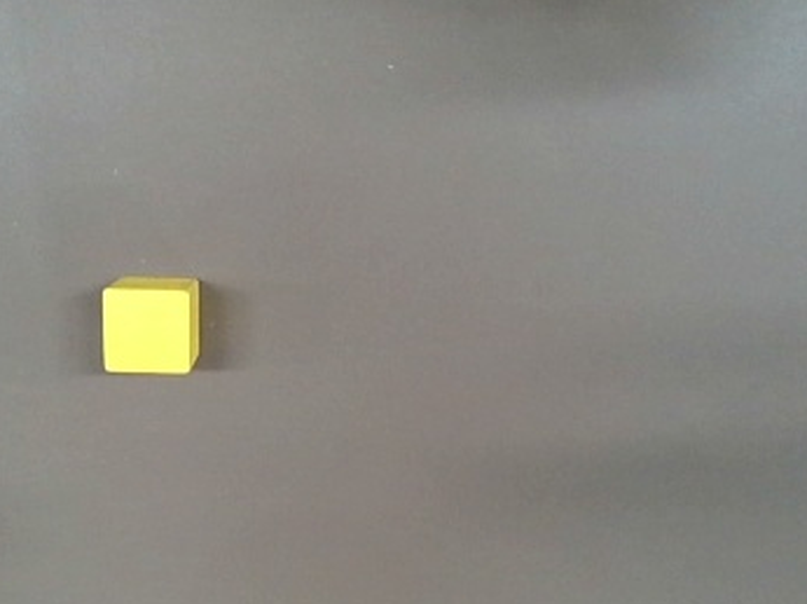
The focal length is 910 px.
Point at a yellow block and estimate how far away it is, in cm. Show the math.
Pixel: (150, 314)
Edges: (150, 277), (150, 373)
Apparent size = 373 - 277 = 96 px
True size: about 5.5 cm
Depth = focal length * true size / apparent size = 910 * 5.5 / 96 = 52.1 cm
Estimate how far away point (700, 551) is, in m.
0.586
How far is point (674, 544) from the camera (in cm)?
58.5
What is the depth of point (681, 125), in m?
0.524
